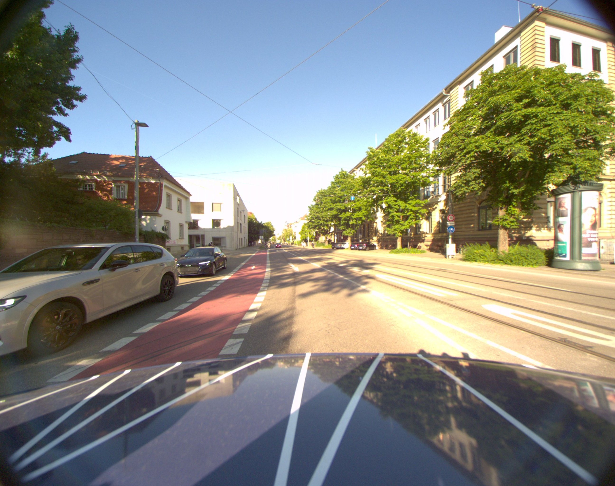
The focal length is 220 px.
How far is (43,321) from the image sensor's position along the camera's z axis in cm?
310

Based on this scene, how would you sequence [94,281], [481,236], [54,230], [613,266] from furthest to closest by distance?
1. [481,236]
2. [613,266]
3. [54,230]
4. [94,281]

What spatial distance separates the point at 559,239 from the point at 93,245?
2575cm

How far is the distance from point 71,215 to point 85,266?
10.2 metres

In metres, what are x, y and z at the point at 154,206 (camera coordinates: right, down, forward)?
(-14.98, -3.76, 20.92)

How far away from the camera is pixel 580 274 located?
10403mm

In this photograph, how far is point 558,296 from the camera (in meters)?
6.37

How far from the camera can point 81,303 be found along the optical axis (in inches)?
143

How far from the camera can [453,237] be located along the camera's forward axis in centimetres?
2434

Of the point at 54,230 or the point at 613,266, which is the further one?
the point at 613,266

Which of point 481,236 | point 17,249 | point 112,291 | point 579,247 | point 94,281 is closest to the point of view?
point 94,281

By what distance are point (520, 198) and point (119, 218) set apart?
2542cm

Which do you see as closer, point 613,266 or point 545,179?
point 545,179

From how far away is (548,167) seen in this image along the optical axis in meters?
11.1

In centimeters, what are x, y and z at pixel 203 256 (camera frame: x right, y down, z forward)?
(-631, 66, 1301)

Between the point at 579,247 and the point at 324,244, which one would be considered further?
the point at 324,244

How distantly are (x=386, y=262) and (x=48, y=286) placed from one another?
1634 cm

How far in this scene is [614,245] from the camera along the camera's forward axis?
586 inches

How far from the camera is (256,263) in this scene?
673 inches

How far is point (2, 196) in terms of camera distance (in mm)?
11274

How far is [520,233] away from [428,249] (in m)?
10.8

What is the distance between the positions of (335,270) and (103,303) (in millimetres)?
9806

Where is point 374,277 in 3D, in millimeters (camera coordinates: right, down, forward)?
(3040, 1469, 9953)
